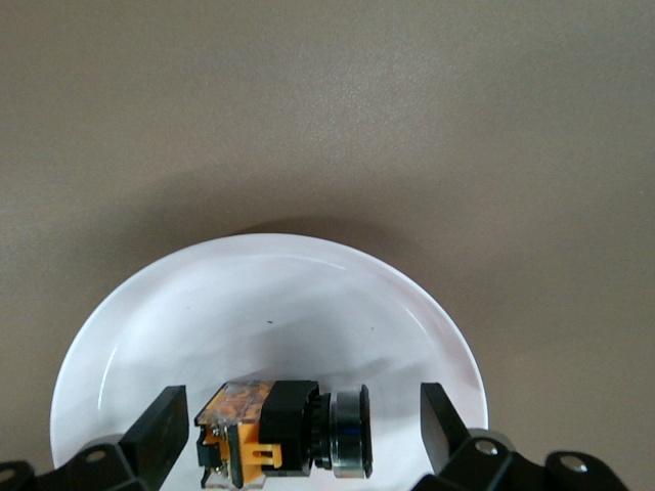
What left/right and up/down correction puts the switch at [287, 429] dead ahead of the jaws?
0.6 centimetres to the left and 0.8 centimetres down should do it.

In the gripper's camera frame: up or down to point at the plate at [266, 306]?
Up, toward the plate at [266, 306].

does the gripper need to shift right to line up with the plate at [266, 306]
no

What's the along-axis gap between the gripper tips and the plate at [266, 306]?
1.5 centimetres forward.

